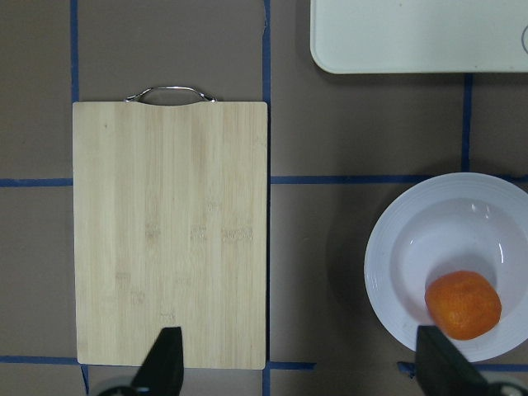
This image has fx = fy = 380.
How wide must the gripper open to fit around the orange at pixel (464, 307)? Use m. Format: JSON
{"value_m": 0.070}
